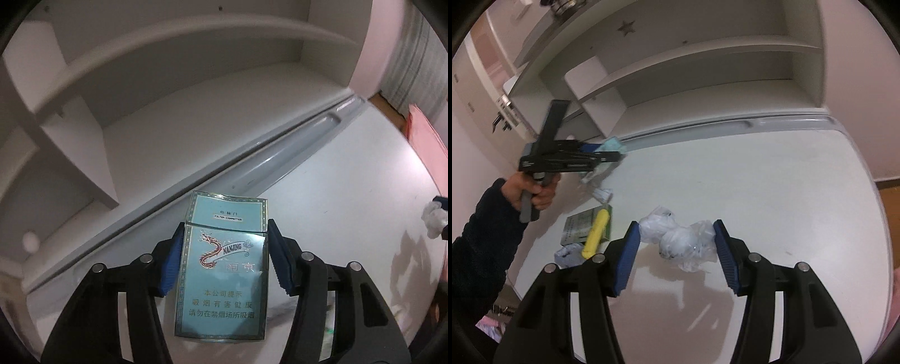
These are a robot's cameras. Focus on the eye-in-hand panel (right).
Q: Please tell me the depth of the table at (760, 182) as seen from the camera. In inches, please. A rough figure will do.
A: 7 in
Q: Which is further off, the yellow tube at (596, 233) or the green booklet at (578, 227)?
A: the green booklet
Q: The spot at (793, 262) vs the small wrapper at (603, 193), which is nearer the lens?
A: the spot at (793, 262)
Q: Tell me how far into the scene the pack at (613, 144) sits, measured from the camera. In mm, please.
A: 276 mm
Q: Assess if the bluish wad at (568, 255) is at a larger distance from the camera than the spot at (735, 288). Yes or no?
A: yes
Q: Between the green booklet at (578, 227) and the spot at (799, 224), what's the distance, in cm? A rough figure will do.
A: 28 cm
